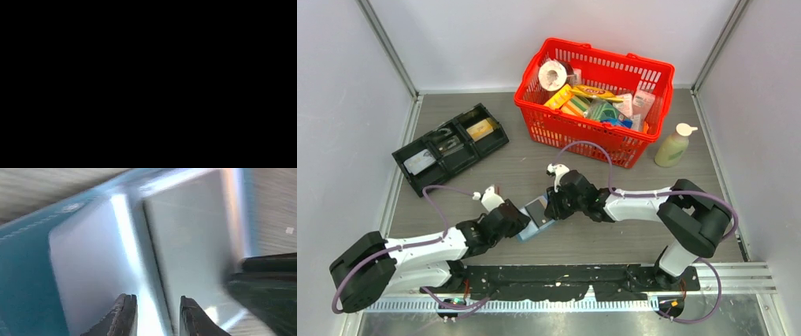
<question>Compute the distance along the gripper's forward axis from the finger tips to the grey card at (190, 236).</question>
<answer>3.8 cm</answer>
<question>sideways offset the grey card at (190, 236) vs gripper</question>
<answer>Right by 1.6 cm</answer>
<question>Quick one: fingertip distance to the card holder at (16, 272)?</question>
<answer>5.9 cm</answer>
